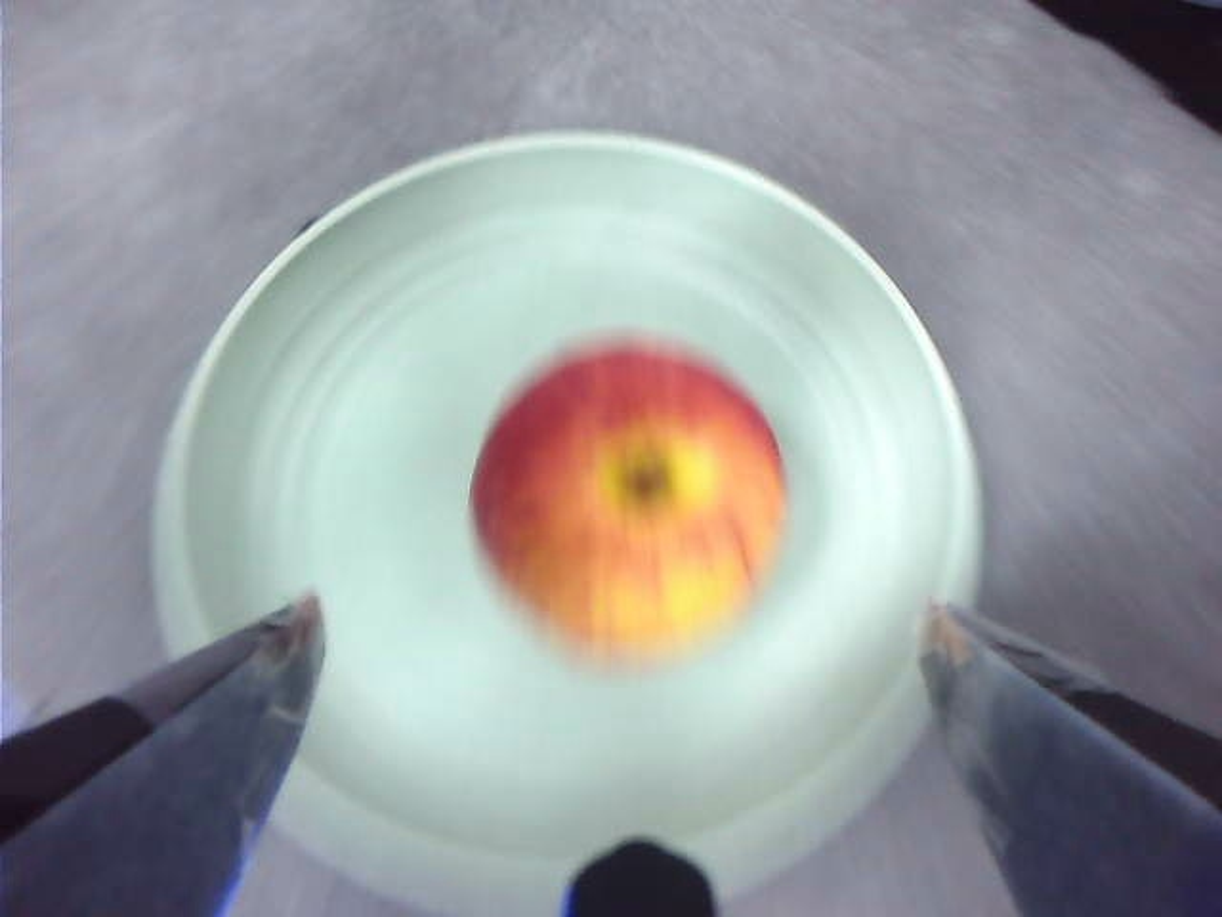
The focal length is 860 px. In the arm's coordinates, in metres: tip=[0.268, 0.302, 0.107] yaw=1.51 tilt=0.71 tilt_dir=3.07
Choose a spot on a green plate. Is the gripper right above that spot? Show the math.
Green plate: at (472, 763)
Going straight down, the gripper lands at: (621, 655)
Error right in the picture ≈ -0.037 m
Error up in the picture ≈ -0.021 m
Picture right, in the arm's axes = (cos(yaw), sin(yaw)) = (cos(1.51), sin(1.51)) = (0.061, 0.998)
Picture up, in the arm's axes = (-sin(yaw), cos(yaw)) = (-0.998, 0.061)
Move = error right × picture right + error up × picture up = -0.037 × (0.061, 0.998) + (-0.021) × (-0.998, 0.061) = (0.019, -0.038) m
Goal = tip + move = (0.268, 0.302) + (0.019, -0.038) = (0.287, 0.264) m
Distance to move = √(0.019² + (-0.038)²) = 0.042 m
Lined up (within 0.02 m)? 0.042 ≥ 0.02, so no
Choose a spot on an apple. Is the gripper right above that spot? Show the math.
Apple: at (631, 482)
Going straight down, the gripper lands at: (621, 655)
Error right in the picture ≈ 0.001 m
Error up in the picture ≈ 0.031 m
Picture right, in the arm's axes = (cos(yaw), sin(yaw)) = (cos(1.51), sin(1.51)) = (0.061, 0.998)
Picture up, in the arm's axes = (-sin(yaw), cos(yaw)) = (-0.998, 0.061)
Move = error right × picture right + error up × picture up = 0.001 × (0.061, 0.998) + 0.031 × (-0.998, 0.061) = (-0.031, 0.003) m
Goal = tip + move = (0.268, 0.302) + (-0.031, 0.003) = (0.237, 0.305) m
Distance to move = √((-0.031)² + 0.003²) = 0.031 m
Lined up (within 0.02 m)? 0.031 ≥ 0.02, so no
